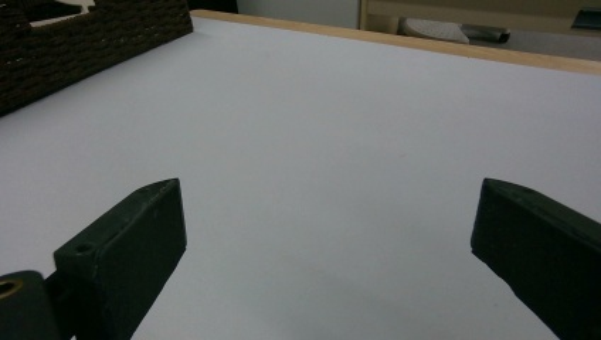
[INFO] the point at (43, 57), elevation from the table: 4 cm.
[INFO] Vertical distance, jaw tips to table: 9 cm.
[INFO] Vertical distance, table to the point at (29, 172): 0 cm.
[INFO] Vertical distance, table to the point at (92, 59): 2 cm.
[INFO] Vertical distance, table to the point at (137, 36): 3 cm.
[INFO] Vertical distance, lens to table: 17 cm.
